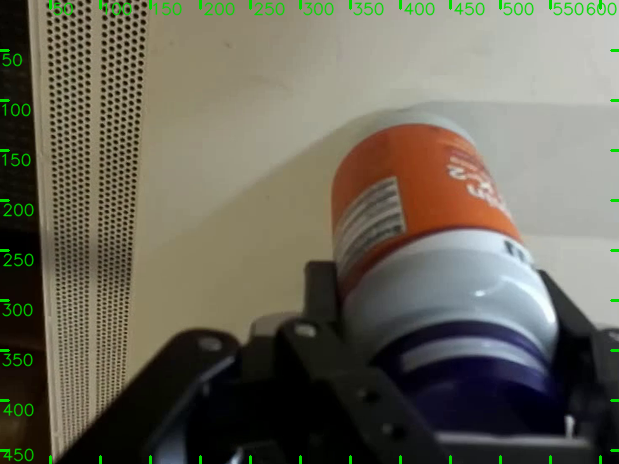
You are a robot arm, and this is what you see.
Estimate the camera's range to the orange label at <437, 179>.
About 16.1 centimetres
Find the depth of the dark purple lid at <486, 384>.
About 11.6 centimetres
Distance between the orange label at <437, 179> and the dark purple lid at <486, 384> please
About 6.2 centimetres
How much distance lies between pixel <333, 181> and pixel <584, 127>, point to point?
About 8.4 centimetres
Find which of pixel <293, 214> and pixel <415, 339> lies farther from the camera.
Pixel <293, 214>
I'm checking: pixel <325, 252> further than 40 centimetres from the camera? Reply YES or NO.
NO
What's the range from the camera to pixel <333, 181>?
About 20.2 centimetres
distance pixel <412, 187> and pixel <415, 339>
About 4.8 centimetres
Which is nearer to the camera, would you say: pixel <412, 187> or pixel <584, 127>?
Pixel <412, 187>
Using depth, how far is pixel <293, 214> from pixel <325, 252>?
About 2.1 centimetres
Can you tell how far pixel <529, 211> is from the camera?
About 22.0 centimetres
